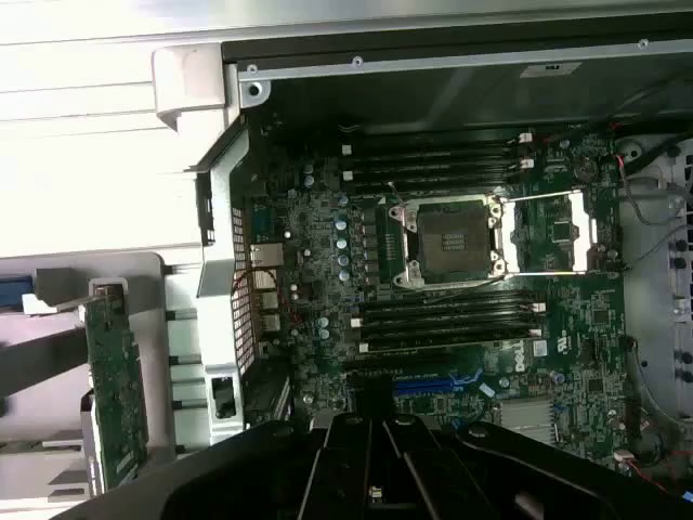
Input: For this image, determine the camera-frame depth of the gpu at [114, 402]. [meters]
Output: approx. 0.305 m
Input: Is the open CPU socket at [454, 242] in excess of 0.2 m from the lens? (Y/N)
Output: Y
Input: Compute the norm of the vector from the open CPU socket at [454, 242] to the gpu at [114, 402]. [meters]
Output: approx. 0.286 m
